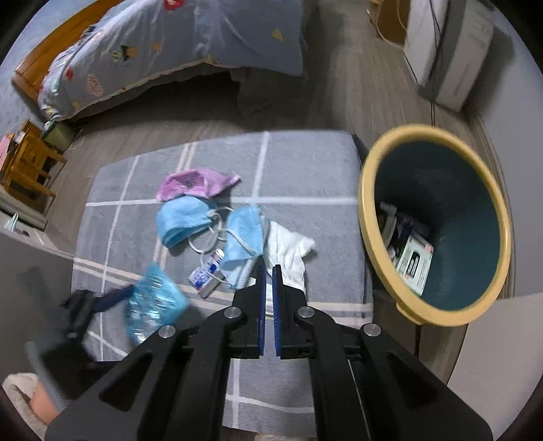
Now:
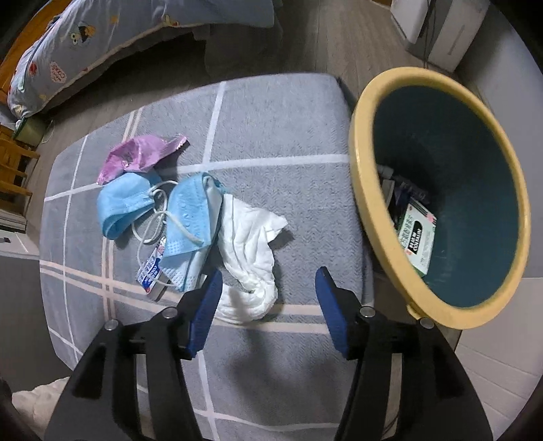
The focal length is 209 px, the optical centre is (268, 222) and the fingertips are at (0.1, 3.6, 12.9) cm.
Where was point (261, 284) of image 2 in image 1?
[295, 285]
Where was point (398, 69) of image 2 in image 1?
[401, 128]
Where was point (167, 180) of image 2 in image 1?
[224, 206]
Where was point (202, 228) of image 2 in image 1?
[255, 243]
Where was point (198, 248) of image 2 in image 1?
[251, 257]
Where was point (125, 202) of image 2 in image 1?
[185, 219]
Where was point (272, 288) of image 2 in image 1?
[302, 288]
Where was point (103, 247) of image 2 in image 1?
[154, 253]
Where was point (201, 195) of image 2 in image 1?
[257, 220]
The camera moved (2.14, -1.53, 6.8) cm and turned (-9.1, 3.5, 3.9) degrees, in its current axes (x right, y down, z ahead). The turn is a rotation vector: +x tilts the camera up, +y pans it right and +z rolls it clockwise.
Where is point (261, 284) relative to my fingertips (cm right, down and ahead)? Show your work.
Match in image 1: (295, 285)
Lens distortion: small
With the camera's turn undone = (295, 285) rotated by (9.1, -3.5, -3.9) degrees = (284, 248)
Parallax in y = 248 − 284 = -36 px
Pixels from centre = 248 − 222 = 26 px
Depth = (focal length × move down − pixels from centre × move ahead) ÷ parallax = (209 × (-1.53) − 26 × 6.8) ÷ (-36) = (-319.77 − 176.8) ÷ (-36) = -496.57 ÷ (-36) = 13.8 cm
Right of the camera = (x − centre x) × depth ÷ focal length = (261 − 268) × 13.8 ÷ 209 = -0.5 cm
Down from the camera = (y − centre y) × depth ÷ focal length = (284 − 222) × 13.8 ÷ 209 = 4.1 cm
Offset = (right, down, depth) − fingertips = (-0.5, 4.1, 13.8) − (0.1, 3.6, 12.9) = (-0.6, 0.5, 0.9) cm
Between the fingers? maybe
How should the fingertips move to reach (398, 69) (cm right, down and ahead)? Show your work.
Match in image 1: (401, 128)
Lens distortion: too large to triangulate
Depth ≈ 13.6 cm
Right of the camera ≈ 13.0 cm
Down from the camera ≈ -15.3 cm
Offset = (right, down, depth) − fingertips = (13.0, -15.3, 13.6) − (0.1, 3.6, 12.9) = (12.9, -18.9, 0.7) cm
Between the fingers? no
